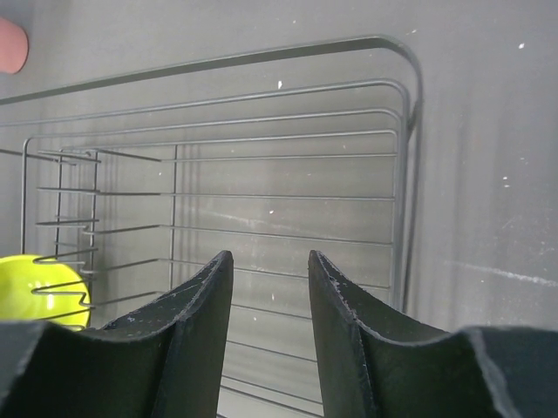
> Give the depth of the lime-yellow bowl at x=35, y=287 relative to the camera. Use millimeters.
approximately 331 millimeters
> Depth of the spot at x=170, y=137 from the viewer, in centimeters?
approximately 33.4 centimeters
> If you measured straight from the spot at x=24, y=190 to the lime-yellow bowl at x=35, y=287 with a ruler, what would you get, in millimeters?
approximately 166 millimeters
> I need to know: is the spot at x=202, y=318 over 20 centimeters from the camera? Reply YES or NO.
NO
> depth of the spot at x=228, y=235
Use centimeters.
approximately 30.7 centimeters
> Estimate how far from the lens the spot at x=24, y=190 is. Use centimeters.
approximately 43.1 centimeters
